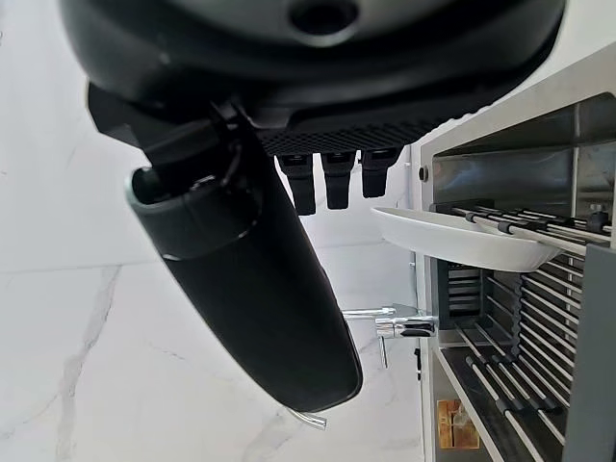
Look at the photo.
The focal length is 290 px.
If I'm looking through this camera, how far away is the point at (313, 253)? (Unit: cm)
About 7.5 centimetres.
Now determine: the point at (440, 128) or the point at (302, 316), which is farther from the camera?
The point at (440, 128).
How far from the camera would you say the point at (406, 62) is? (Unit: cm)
About 4.4 centimetres.
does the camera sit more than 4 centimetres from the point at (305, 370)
Yes.
